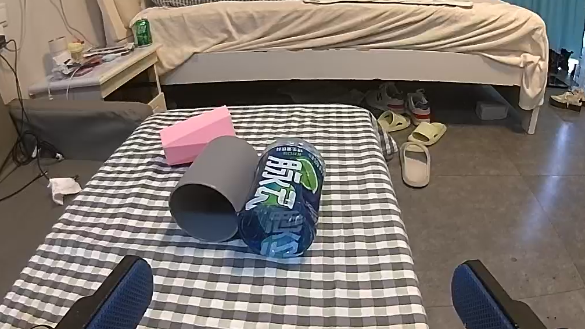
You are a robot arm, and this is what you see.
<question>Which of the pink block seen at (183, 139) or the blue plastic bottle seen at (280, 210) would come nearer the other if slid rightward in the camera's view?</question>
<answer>the pink block</answer>
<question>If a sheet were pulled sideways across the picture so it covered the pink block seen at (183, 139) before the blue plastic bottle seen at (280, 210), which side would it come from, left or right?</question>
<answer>left</answer>
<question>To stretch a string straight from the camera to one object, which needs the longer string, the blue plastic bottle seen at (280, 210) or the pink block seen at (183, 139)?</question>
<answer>the pink block</answer>
